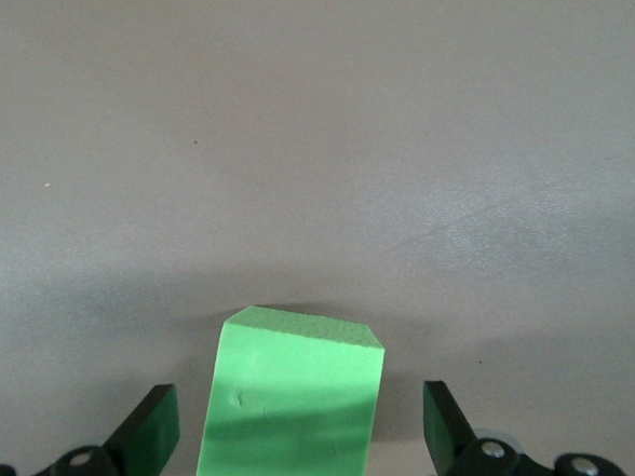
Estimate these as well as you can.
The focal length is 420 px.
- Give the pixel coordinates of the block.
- 293,402
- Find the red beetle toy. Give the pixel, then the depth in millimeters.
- I can't find the red beetle toy in this picture.
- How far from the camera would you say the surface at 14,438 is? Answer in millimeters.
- Its depth is about 213mm.
